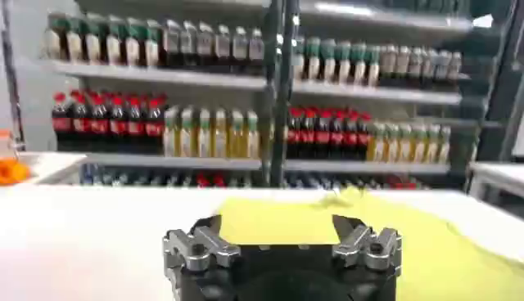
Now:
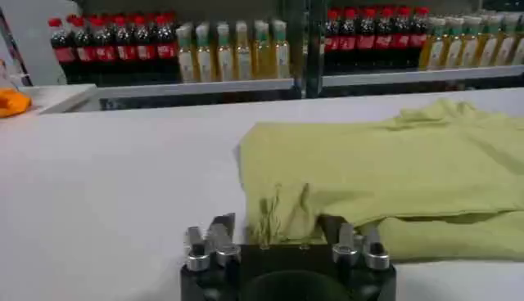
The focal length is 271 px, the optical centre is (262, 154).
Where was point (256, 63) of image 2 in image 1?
[230, 146]
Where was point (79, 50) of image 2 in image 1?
[75, 121]
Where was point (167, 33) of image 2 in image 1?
[156, 113]
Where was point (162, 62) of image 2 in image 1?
[149, 138]
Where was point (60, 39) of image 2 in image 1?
[61, 111]
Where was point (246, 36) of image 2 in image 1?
[223, 122]
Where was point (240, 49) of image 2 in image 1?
[217, 133]
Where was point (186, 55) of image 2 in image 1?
[170, 134]
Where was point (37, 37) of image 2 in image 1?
[38, 104]
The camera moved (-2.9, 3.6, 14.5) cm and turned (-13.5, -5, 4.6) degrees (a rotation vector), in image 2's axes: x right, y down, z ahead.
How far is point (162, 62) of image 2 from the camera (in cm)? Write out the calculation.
Match in image 1: (149, 138)
Lens distortion: small
Without the rotation = (149, 138) rotated by (13.5, 5, -4.6) degrees = (169, 82)
Parallax in y = 82 - 62 = 20 px
Pixels from centre = 82 - 154 = -72 px
Depth = (focal length * move down - pixels from centre * move ahead) / parallax = (271 * 3.6 - (-72) * 14.5) / 20 = (975.6 - (-1044)) / 20 = 2019.6 / 20 = 101.0 cm
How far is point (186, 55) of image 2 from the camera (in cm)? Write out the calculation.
Match in image 1: (170, 134)
Lens distortion: small
Without the rotation = (170, 134) rotated by (13.5, 5, -4.6) degrees = (189, 76)
Parallax in y = 76 - 55 = 21 px
Pixels from centre = 76 - 154 = -78 px
Depth = (focal length * move down - pixels from centre * move ahead) / parallax = (271 * 3.6 - (-78) * 14.5) / 21 = (975.6 - (-1131)) / 21 = 2106.6 / 21 = 100.3 cm
